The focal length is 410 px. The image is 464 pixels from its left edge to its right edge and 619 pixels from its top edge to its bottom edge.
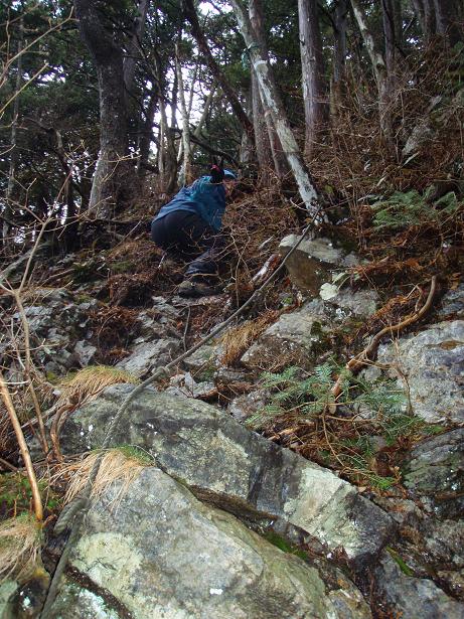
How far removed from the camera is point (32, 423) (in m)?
2.97

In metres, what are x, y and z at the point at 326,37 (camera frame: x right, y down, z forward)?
(2.67, -7.67, 11.62)

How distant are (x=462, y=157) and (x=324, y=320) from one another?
2235 millimetres

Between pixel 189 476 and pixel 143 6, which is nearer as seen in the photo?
pixel 189 476

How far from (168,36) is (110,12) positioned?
116 inches

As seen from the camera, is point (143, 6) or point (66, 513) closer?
point (66, 513)

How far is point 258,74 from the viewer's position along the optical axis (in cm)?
475

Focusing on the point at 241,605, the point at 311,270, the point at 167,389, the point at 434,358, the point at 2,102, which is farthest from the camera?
the point at 2,102

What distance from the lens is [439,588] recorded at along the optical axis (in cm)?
203

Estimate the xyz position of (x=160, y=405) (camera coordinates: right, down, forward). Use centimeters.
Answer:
(-47, 63, 273)

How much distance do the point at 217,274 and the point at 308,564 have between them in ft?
13.9

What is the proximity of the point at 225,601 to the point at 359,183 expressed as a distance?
171 inches

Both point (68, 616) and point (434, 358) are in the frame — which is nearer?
point (68, 616)

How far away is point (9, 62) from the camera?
2.83 metres

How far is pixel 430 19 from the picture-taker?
265 inches

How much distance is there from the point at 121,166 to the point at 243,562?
8463 millimetres

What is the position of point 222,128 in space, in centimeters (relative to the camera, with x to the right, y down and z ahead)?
(-31, -612, 1391)

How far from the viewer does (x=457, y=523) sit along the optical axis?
2.27 m

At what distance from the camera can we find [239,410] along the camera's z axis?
3.36 m

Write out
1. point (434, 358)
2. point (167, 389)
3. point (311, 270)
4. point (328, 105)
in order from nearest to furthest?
point (434, 358), point (167, 389), point (311, 270), point (328, 105)

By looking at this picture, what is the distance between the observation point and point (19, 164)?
10.8 meters

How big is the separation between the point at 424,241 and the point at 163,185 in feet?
19.4

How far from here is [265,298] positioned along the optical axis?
4.95 meters
